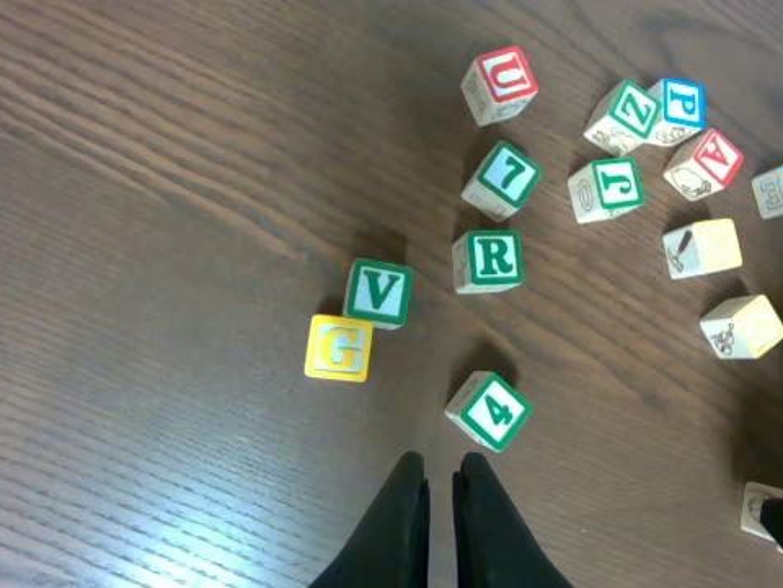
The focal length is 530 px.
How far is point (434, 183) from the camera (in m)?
0.316
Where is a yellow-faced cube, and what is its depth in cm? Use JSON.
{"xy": [341, 335], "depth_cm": 26.1}
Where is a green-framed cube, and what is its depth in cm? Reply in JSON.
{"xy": [377, 296], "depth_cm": 26.8}
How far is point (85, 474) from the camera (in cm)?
25.4
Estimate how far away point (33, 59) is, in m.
0.272
